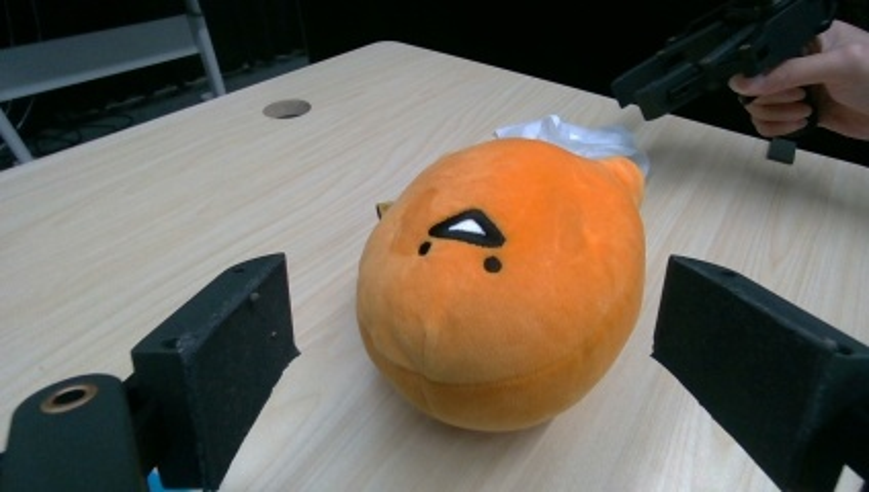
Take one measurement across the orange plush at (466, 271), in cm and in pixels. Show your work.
Physical size: about 11.5 cm
Edges: (360, 267), (644, 278)
Size in pixels = sqrt((644 - 360)^2 + (278 - 267)^2) = 284 px
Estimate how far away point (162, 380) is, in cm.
6.1
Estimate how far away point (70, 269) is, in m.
0.284
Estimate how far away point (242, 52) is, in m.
2.174
